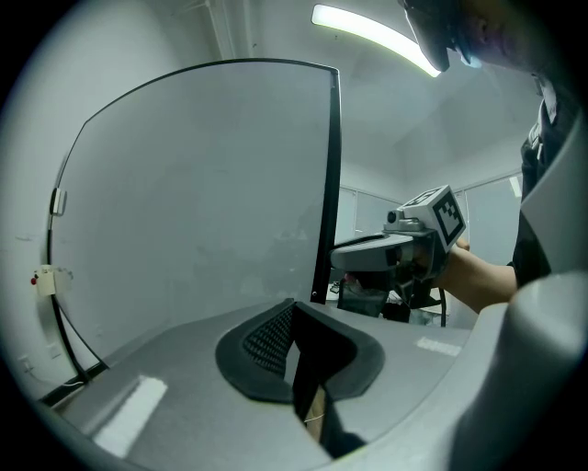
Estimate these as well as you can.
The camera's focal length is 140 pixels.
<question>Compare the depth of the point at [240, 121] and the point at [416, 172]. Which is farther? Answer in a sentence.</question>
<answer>The point at [416, 172] sits farther back.</answer>
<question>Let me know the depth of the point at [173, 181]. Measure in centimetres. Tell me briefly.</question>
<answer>Close to 14.6 cm.</answer>
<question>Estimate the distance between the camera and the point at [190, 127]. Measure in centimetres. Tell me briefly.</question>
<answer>Maybe 15.0 cm.</answer>
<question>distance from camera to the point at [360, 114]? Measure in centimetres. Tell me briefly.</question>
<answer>Around 186.0 cm.</answer>
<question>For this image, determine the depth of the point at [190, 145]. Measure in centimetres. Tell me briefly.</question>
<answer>About 14.9 cm from the camera.</answer>
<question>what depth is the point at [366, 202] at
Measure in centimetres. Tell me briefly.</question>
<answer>Approximately 229.1 cm.</answer>
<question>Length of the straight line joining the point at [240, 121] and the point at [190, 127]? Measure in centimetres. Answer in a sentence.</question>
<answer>It comes to 8.3 cm.</answer>
